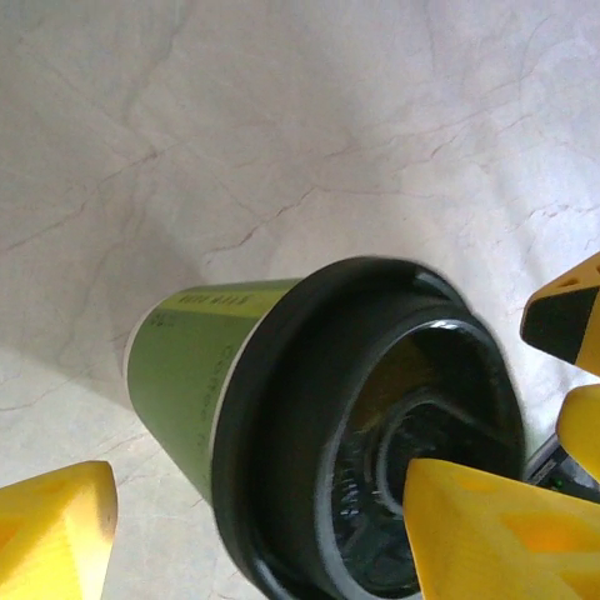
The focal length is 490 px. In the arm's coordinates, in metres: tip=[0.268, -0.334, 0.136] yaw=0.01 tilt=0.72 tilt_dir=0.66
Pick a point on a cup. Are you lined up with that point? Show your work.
Cup: at (194, 375)
Where the gripper would land if it went straight down: (244, 478)
Error right in the image: about 0.005 m, after correcting for the viewing angle (in raw pixels, the point is left of the landing spot)
Error up in the image: about 0.015 m
Image right, in the arm's axes = (cos(yaw), sin(yaw)) = (cos(0.01), sin(0.01)) = (1.000, 0.010)
Image up, in the arm's axes = (-sin(yaw), cos(yaw)) = (-0.010, 1.000)
Move = error right * image right + error up * image up = 0.005 * (1.000, 0.010) + 0.015 * (-0.010, 1.000) = (0.005, 0.015) m
Target = tip + move = (0.268, -0.334) + (0.005, 0.015) = (0.273, -0.319) m
Distance to move = sqrt(0.005^2 + 0.015^2) = 0.016 m
Lined up (within 0.02 m)? 0.016 < 0.02, so yes
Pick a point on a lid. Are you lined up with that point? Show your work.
Lid: at (363, 425)
Where the gripper would land if it went straight down: (244, 478)
Error right in the image: about 0.020 m
Error up in the image: about 0.010 m
Image right, in the arm's axes = (cos(yaw), sin(yaw)) = (cos(0.01), sin(0.01)) = (1.000, 0.010)
Image up, in the arm's axes = (-sin(yaw), cos(yaw)) = (-0.010, 1.000)
Move = error right * image right + error up * image up = 0.020 * (1.000, 0.010) + 0.010 * (-0.010, 1.000) = (0.020, 0.010) m
Target = tip + move = (0.268, -0.334) + (0.020, 0.010) = (0.288, -0.324) m
Distance to move = sqrt(0.020^2 + 0.010^2) = 0.022 m
Lined up (within 0.02 m)? 0.022 >= 0.02, so no
